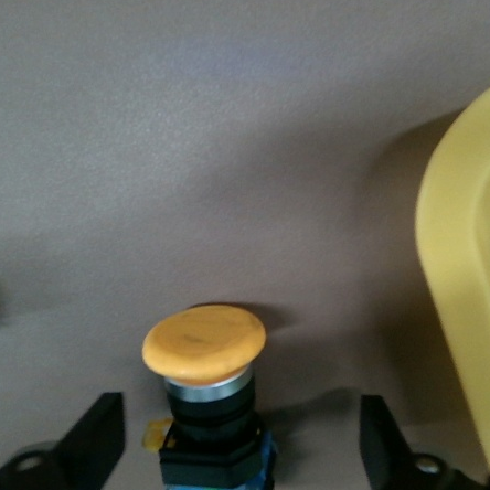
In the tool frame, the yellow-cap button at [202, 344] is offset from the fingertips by 1 centimetre left, 4 centimetres up and 3 centimetres back.
